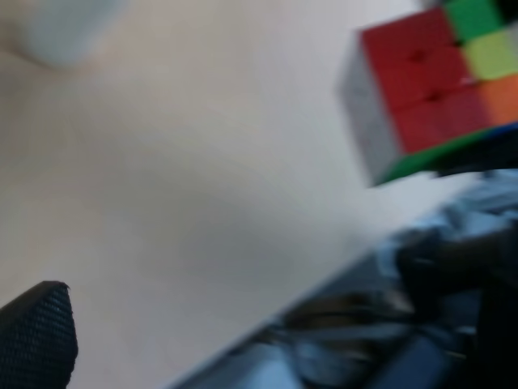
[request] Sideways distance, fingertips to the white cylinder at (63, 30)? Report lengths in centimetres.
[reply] The off-center distance of the white cylinder at (63, 30) from the gripper centerline is 14.1 cm to the left.
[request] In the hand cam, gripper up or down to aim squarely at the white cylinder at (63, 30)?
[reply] To point right at the white cylinder at (63, 30), the image-frame shift for the gripper is up.
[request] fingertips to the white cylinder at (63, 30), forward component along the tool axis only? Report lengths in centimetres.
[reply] Moving straight along its axis, the tool tip reaches the level of the white cylinder at (63, 30) after 27.6 cm.
